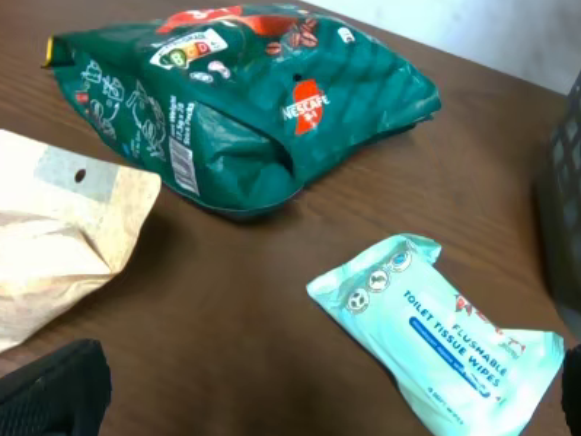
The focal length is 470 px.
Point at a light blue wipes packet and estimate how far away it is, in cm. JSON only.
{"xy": [473, 371], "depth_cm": 22.0}
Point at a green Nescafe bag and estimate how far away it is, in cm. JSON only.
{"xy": [235, 95], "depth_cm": 27.6}
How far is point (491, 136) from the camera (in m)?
0.47
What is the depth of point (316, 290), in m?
0.27
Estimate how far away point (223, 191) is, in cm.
26.4
